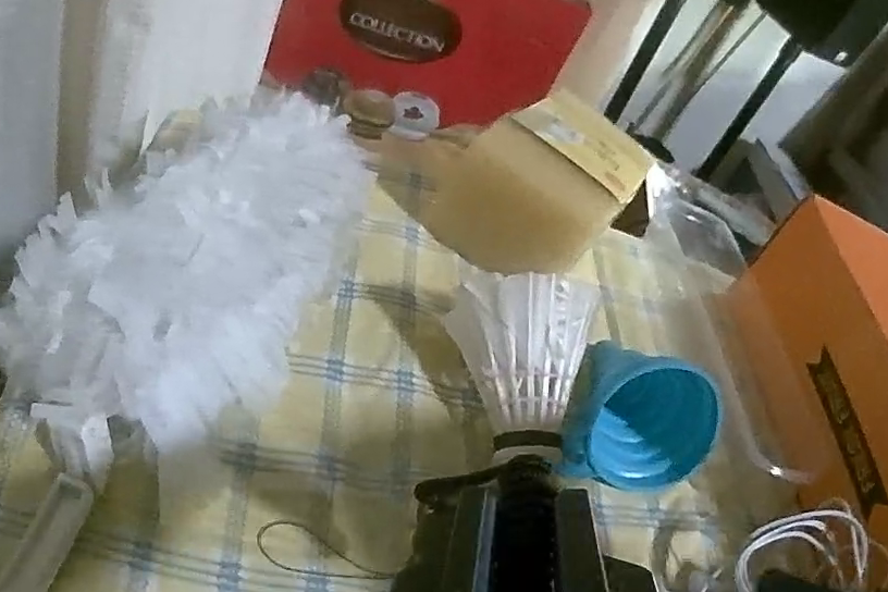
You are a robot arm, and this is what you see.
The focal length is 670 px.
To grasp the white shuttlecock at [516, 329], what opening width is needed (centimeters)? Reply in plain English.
It's about 5.0cm across.
